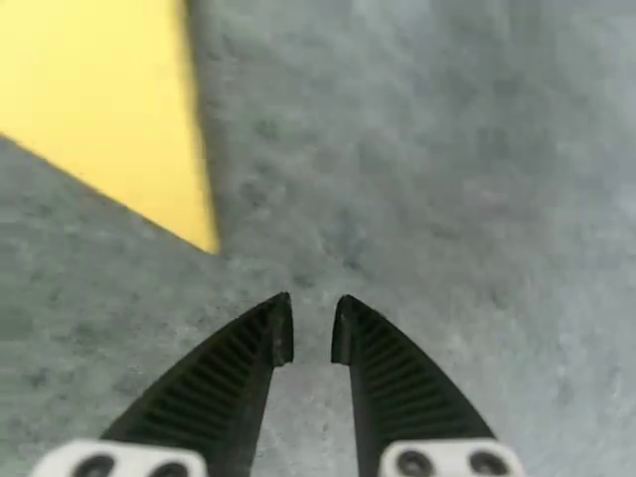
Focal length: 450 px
Order the yellow triangle near column 100, row 110 and the spot at column 612, row 91 by distance to the camera: which is closest? yellow triangle near column 100, row 110
Depth check: is the spot at column 76, row 65 in front of the spot at column 197, row 312 from the camera's point of view? Reply YES or NO. YES.
Which one is more in the foreground, the spot at column 385, row 427 or the spot at column 271, row 89? spot at column 385, row 427
Tell me how far into the scene the spot at column 346, row 214 sits, measured from the camera. I need it in m. Round it. 0.13
